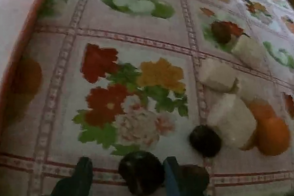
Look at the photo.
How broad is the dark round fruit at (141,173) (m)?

0.025

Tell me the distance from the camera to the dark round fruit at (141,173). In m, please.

0.112

